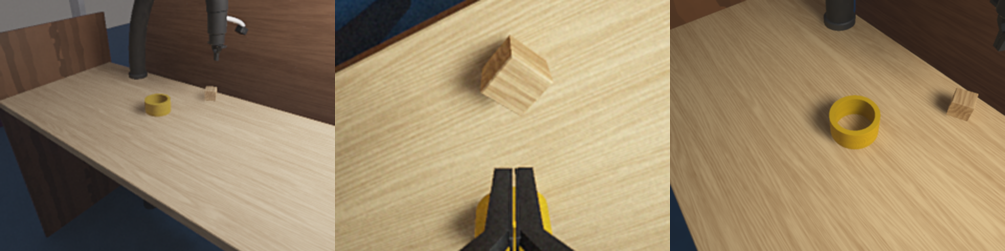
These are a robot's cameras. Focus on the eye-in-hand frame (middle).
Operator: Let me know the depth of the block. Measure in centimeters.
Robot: 22.0 cm
